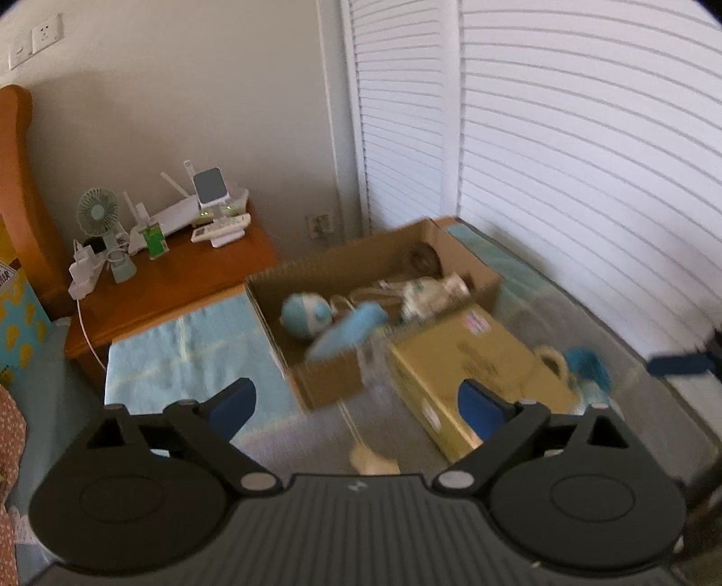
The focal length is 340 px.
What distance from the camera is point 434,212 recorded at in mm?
684

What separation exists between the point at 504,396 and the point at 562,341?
0.492 ft

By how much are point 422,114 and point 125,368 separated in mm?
659

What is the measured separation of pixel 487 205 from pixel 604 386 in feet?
1.067

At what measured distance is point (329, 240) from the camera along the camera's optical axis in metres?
1.090

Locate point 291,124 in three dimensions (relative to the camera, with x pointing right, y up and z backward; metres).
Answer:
(-0.183, 0.492, -0.817)

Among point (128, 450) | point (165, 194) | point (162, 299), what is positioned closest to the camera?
point (128, 450)

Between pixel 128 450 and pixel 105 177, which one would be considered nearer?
pixel 128 450

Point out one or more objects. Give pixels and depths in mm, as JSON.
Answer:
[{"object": "blue-and-white plush ball", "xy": [305, 316], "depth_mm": 316}, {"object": "yellow tissue pack", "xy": [469, 361], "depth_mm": 245}, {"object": "open cardboard box", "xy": [325, 388], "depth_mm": 273}, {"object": "wooden nightstand", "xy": [181, 271], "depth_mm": 601}]

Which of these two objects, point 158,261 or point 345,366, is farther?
point 158,261

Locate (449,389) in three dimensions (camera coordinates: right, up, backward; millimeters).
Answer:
(66, -62, -230)

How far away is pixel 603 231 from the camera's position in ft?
1.000

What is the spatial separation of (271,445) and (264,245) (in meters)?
0.453

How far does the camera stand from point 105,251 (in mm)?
654

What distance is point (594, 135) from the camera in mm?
264

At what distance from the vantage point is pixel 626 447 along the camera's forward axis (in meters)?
0.060

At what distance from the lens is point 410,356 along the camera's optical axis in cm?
25.8

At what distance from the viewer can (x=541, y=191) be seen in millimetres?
373
